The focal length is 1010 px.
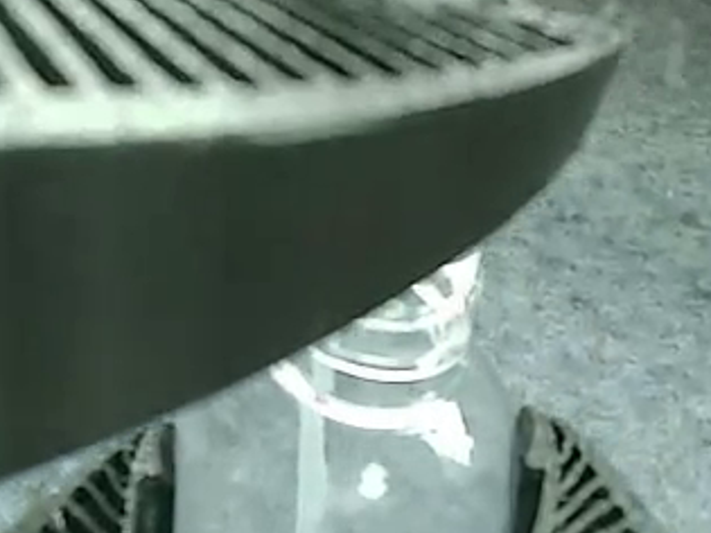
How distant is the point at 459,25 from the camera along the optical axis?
3.04 inches

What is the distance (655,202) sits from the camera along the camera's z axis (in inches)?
11.10

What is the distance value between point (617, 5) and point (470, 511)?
0.27 metres

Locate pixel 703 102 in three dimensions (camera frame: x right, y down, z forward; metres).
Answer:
(0.108, -0.051, 0.318)

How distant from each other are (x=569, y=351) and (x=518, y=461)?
12.5 cm

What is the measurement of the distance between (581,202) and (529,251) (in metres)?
0.03

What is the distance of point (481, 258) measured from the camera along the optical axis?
261mm

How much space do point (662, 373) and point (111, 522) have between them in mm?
164

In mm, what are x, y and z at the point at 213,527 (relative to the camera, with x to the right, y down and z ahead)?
(-17, 31, 122)

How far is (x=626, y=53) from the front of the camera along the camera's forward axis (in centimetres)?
33.3

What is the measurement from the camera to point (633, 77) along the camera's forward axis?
0.32 m

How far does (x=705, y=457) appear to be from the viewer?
0.735 ft

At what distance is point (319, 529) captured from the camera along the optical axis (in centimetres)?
11.8

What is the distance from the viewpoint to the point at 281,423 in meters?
0.11

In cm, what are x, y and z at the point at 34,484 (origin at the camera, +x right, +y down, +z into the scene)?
(-6.5, 4.4, 20.7)

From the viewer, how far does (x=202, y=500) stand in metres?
0.12
